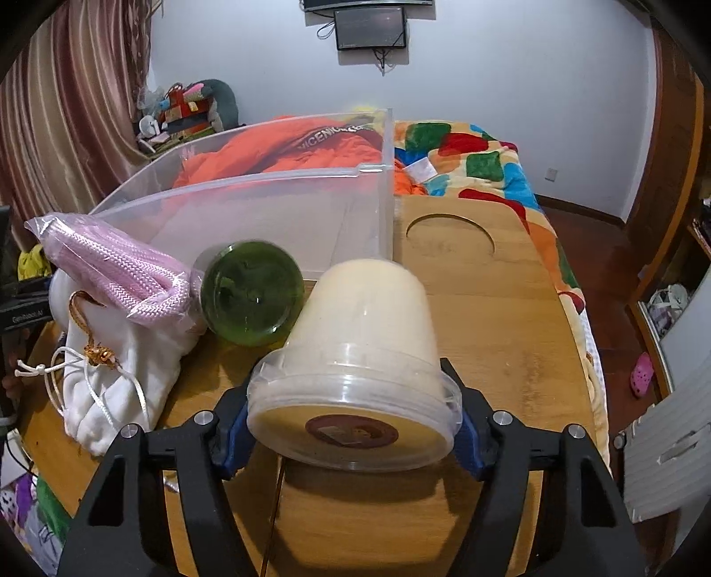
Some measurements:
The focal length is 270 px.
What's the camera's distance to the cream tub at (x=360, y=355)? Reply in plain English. The cream tub at (x=360, y=355) sits about 0.074 metres away.
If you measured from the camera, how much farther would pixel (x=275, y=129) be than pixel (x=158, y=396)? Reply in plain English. Close to 0.142 metres.
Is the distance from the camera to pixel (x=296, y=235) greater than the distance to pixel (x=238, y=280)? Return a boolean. True
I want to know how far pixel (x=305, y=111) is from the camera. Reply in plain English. 1.492 metres or so.
